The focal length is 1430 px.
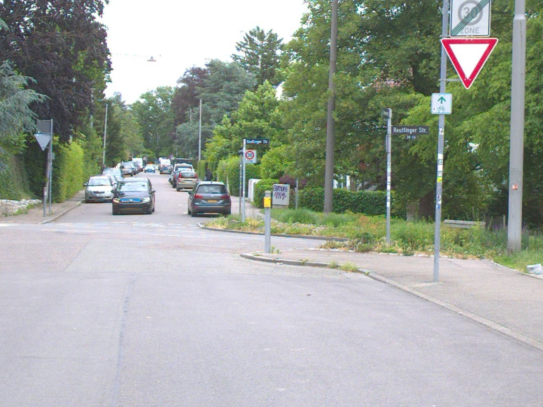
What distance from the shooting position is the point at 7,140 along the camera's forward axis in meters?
65.2

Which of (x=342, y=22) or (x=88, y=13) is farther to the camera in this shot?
(x=88, y=13)

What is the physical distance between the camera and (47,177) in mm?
78162

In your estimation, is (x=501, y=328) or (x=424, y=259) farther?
(x=424, y=259)

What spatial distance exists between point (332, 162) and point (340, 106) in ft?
21.0

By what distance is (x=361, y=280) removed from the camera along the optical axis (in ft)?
72.9

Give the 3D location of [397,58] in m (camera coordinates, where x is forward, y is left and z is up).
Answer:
(56.13, -4.94, 5.69)

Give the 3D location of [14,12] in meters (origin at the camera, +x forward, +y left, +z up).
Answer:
(71.50, 12.88, 9.51)

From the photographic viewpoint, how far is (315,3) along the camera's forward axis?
60295 millimetres

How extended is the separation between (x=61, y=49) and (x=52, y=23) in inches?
134

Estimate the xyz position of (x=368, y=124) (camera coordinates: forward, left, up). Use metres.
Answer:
(57.67, -3.91, 3.16)

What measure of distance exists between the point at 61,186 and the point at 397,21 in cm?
2755

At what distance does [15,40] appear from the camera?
70469 millimetres

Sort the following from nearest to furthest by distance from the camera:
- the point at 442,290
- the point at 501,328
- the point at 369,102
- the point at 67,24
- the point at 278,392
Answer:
the point at 278,392, the point at 501,328, the point at 442,290, the point at 369,102, the point at 67,24

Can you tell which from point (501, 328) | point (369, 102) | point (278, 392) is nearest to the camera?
point (278, 392)

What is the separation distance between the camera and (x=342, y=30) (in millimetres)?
56974

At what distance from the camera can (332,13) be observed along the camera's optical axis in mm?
60724

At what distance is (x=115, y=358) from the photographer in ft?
38.6

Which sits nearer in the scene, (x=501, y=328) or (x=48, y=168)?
(x=501, y=328)

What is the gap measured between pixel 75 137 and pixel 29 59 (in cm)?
601

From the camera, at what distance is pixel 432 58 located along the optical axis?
5897 centimetres

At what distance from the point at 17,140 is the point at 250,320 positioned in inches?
2022

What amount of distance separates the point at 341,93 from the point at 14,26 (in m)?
14.8
